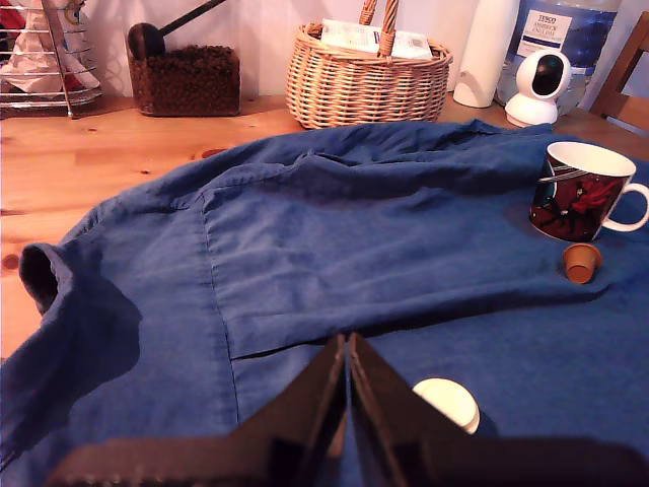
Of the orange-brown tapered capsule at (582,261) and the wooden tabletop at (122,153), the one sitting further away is the wooden tabletop.
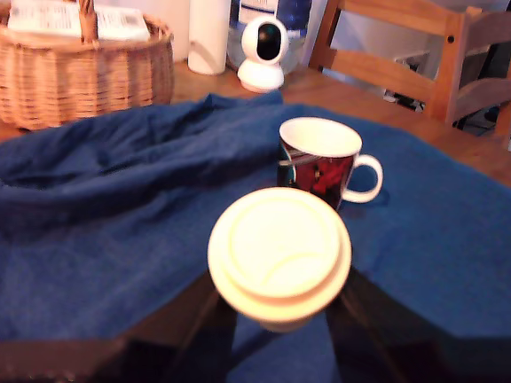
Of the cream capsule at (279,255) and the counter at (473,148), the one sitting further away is the counter.
